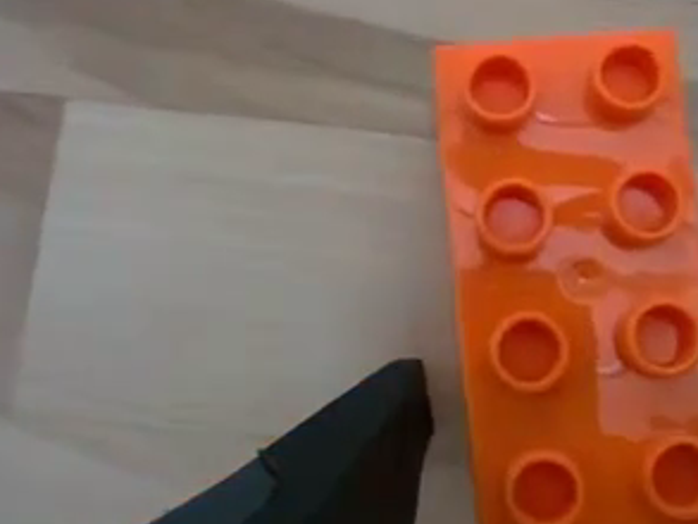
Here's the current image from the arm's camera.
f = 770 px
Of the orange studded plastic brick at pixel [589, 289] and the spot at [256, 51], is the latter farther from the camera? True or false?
True.
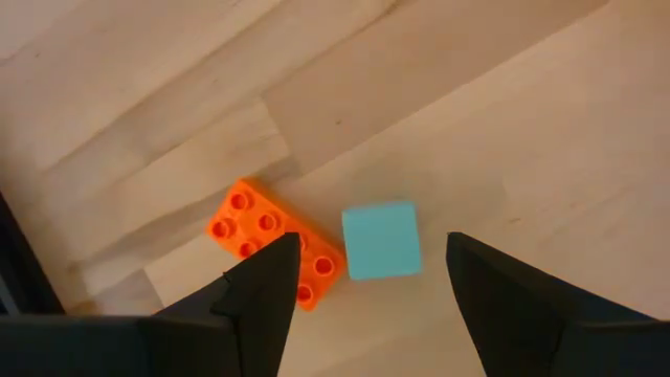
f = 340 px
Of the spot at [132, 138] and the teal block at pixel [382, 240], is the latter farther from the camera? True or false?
False.
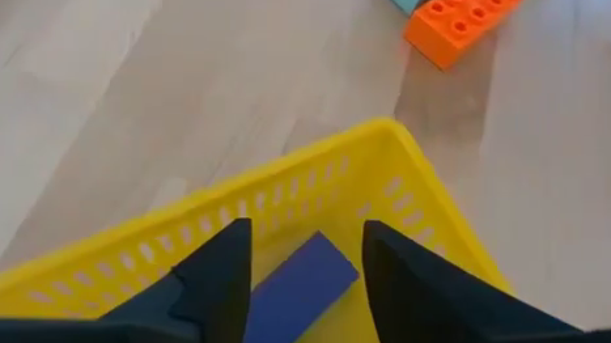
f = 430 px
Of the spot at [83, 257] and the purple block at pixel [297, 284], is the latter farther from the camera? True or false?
True.
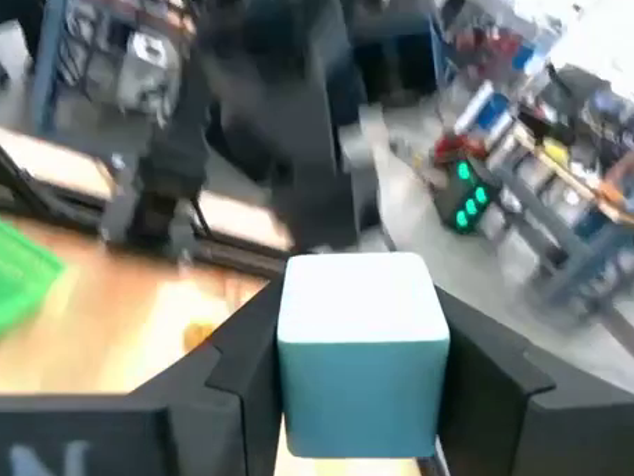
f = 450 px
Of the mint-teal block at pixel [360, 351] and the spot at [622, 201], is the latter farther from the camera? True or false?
True.
